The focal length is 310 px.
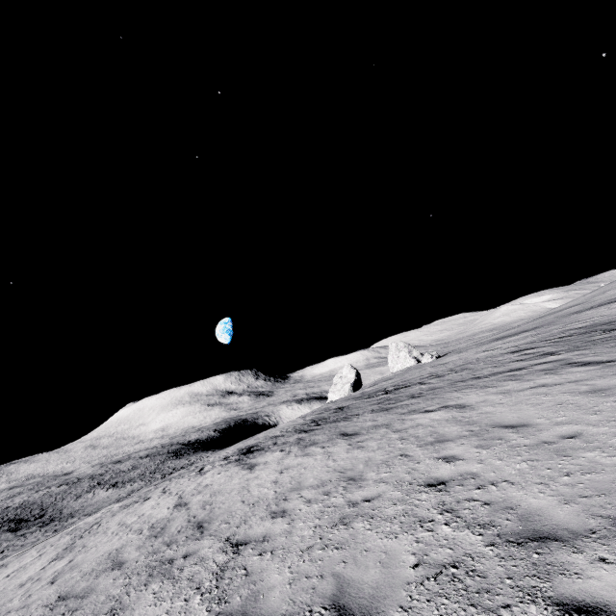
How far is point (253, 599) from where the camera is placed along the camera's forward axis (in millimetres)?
4543

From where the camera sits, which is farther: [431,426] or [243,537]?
[431,426]

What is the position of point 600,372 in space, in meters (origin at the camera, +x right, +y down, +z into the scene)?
(8.48, 1.89, 8.95)

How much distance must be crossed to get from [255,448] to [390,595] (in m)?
14.8

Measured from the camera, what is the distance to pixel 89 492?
78.8 m

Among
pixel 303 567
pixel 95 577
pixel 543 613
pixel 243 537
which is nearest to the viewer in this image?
pixel 543 613

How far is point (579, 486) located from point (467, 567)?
2.24m

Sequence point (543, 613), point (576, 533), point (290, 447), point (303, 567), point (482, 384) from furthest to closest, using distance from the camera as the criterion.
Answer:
point (290, 447)
point (482, 384)
point (303, 567)
point (576, 533)
point (543, 613)

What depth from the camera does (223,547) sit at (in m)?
6.43

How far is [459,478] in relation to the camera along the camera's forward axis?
232 inches

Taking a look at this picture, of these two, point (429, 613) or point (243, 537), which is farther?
point (243, 537)

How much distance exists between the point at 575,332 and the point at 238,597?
2054 centimetres

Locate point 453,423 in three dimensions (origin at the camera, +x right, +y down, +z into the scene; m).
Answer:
(4.25, 3.36, 8.98)

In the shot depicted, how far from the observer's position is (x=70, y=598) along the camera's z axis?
21.5 ft

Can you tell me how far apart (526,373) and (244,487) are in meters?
10.9

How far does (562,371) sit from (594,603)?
958 cm

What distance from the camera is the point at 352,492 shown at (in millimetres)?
6910

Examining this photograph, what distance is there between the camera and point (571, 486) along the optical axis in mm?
4613

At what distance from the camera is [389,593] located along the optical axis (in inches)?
151

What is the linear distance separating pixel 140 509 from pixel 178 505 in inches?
135

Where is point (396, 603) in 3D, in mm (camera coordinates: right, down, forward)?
(1040, 3495, 3637)

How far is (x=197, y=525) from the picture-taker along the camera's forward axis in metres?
8.20

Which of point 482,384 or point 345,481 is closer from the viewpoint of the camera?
point 345,481
